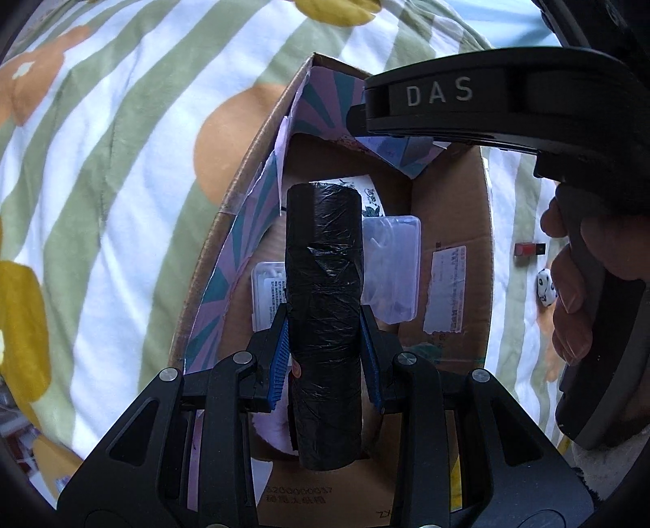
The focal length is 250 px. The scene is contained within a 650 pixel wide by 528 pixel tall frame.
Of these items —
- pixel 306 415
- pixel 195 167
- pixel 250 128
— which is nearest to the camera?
pixel 306 415

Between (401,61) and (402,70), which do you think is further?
(401,61)

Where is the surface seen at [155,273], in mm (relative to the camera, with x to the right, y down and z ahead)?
(-136, 20, 167)

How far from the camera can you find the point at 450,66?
0.039 metres

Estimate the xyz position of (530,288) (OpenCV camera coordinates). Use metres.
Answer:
(0.356, 0.070, 0.322)

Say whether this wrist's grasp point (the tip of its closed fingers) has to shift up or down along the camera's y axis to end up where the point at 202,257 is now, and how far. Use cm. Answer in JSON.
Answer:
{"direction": "up", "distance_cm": 3.1}

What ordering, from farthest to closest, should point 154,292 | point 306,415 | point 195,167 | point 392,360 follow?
1. point 195,167
2. point 154,292
3. point 306,415
4. point 392,360

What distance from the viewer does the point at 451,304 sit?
0.539 ft

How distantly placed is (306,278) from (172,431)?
0.080 m

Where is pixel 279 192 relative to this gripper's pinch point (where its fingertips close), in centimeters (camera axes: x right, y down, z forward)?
(-3.1, -7.3, 3.6)

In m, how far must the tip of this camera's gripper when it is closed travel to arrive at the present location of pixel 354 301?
0.027

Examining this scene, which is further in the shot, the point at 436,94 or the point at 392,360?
the point at 392,360

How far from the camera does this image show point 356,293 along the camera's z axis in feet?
0.366

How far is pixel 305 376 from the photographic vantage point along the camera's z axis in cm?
10.2

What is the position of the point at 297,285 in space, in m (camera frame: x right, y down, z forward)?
(-0.012, 0.016, 0.109)

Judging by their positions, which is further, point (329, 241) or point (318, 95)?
point (318, 95)

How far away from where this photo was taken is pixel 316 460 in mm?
93

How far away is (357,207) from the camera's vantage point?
12.0cm

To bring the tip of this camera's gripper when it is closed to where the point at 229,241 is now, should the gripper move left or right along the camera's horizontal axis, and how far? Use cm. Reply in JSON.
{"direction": "left", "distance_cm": 4.6}

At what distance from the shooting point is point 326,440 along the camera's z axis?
0.311 feet

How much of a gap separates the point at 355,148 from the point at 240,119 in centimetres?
12.0

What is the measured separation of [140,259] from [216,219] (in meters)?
0.126

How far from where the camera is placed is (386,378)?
7.1 cm

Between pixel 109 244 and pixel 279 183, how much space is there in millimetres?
158

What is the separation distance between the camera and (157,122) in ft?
0.600

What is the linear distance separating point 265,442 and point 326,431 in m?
0.103
